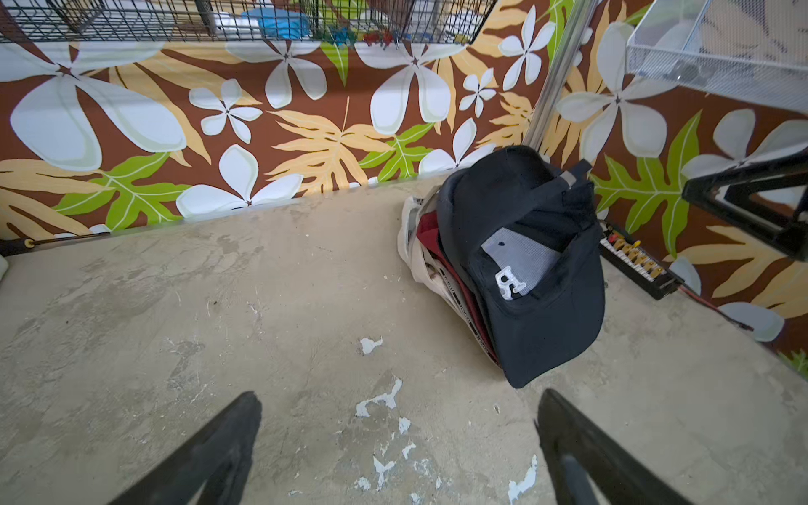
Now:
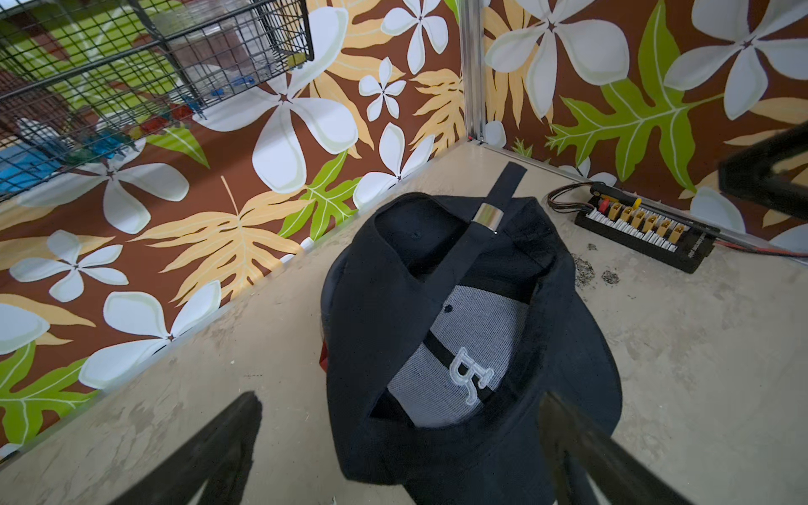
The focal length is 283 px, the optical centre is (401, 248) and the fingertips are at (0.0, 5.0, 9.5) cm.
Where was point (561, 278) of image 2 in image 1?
[593, 236]
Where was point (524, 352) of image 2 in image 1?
[551, 277]
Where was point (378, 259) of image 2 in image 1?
[500, 171]
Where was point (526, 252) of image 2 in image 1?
[573, 218]
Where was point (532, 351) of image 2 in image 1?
[557, 278]
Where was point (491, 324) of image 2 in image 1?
[530, 261]
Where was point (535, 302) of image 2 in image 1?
[568, 249]
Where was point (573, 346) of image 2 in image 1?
[584, 283]
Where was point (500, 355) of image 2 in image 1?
[532, 278]
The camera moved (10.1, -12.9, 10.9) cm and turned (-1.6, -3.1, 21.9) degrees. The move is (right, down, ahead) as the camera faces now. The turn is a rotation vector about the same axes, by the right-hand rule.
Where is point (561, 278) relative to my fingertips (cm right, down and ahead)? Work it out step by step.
Match in image 1: (593, 236)
Lens distortion: small
Corrected for the turn = (593, 236) rotated by (1.6, 3.1, -21.9) degrees = (596, 151)
Disparity in y = 151 - 278 = -127 px
Pixels from centre = 151 - 248 = -97 px
Depth = (focal length * move down - pixels from centre * move ahead) / disparity = (283 * (-12.9) - (-97) * 10.9) / (-127) = (-3650.7 - (-1057.3)) / (-127) = -2593.4 / (-127) = 20.4 cm
Right of the camera: about 11.5 cm
Down from the camera: about 2.0 cm
Offset = (right, down, depth) - fingertips = (11.5, 2.0, 20.4) - (0.0, 5.0, 9.5) = (11.5, -3.0, 10.9) cm
Between the fingers? no
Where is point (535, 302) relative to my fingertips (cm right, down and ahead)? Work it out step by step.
Match in image 1: (568, 249)
Lens distortion: small
Corrected for the turn = (568, 249) rotated by (1.6, 3.1, -21.9) degrees = (576, 174)
Disparity in y = 174 - 302 = -128 px
Pixels from centre = 174 - 248 = -74 px
Depth = (focal length * move down - pixels from centre * move ahead) / disparity = (283 * (-12.9) - (-74) * 10.9) / (-128) = (-3650.7 - (-806.6)) / (-128) = -2844.1 / (-128) = 22.2 cm
Right of the camera: about 10.5 cm
Down from the camera: about 4.0 cm
Offset = (right, down, depth) - fingertips = (10.5, 4.0, 22.2) - (0.0, 5.0, 9.5) = (10.5, -1.0, 12.7) cm
Between the fingers? no
